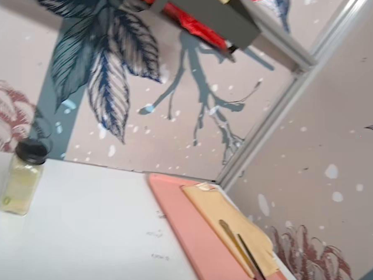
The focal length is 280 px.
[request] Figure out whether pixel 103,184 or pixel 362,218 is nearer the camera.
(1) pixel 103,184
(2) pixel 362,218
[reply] (1)
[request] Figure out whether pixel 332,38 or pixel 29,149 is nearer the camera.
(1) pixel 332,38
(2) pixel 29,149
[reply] (2)
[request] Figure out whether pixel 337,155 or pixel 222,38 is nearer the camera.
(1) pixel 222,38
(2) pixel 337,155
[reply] (1)
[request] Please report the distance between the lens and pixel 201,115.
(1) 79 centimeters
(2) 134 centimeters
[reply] (1)
